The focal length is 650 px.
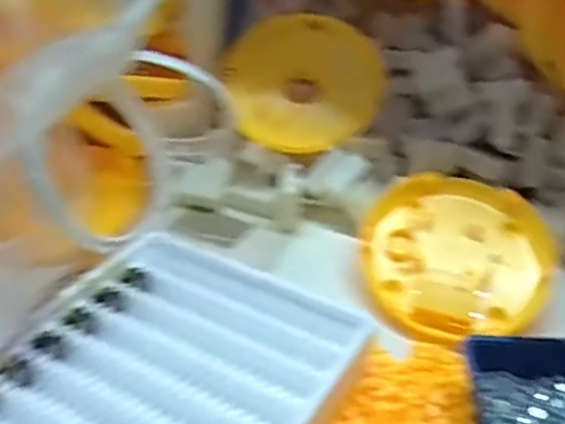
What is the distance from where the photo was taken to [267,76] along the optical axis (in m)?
0.760

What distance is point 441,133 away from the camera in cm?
77.8

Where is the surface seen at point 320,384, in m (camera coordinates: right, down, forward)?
(0.030, 0.133, 0.501)

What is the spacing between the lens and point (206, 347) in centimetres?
54.6

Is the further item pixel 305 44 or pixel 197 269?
pixel 305 44

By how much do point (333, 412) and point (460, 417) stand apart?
0.099m

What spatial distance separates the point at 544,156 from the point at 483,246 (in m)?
0.160

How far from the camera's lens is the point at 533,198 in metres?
0.727

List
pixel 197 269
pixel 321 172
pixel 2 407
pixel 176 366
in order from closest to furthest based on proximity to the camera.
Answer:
pixel 2 407, pixel 176 366, pixel 197 269, pixel 321 172

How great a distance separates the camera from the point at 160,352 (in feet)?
1.758

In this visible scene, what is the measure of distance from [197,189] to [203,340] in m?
0.241

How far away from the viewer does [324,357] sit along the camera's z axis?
0.525 meters

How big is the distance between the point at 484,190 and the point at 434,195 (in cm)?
5.7

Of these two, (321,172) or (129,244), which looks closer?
(129,244)

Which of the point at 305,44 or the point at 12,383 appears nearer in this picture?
the point at 12,383

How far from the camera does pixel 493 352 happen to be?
1.677 feet

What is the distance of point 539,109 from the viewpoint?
2.431ft

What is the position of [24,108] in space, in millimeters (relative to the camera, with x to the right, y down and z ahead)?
(-217, -87, 553)

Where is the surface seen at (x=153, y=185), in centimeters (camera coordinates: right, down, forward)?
(-14.2, -3.0, 72.3)

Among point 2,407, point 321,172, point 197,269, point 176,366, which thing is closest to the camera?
point 2,407

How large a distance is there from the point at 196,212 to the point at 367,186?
19.5 centimetres

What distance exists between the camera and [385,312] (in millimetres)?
603

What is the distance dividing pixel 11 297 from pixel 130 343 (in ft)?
0.326
